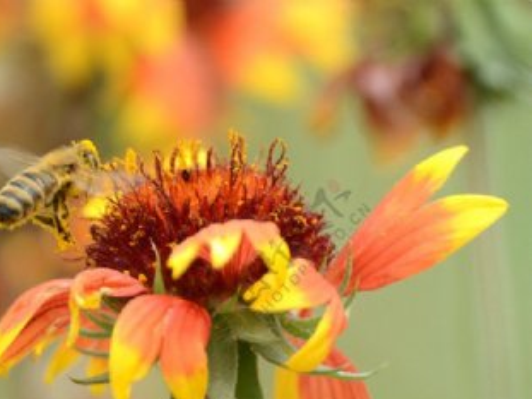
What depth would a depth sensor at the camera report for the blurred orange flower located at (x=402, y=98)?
About 34.2 centimeters
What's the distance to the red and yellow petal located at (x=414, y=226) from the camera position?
About 24.8 centimeters
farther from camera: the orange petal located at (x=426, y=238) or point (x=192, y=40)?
Point (x=192, y=40)
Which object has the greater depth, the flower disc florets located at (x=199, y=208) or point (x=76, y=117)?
Point (x=76, y=117)
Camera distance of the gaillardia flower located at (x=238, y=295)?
About 24.9 centimeters
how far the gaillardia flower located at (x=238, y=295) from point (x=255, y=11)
About 12.8 centimeters
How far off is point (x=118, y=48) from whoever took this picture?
About 35.9 centimeters
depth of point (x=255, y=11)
About 37.0 centimeters
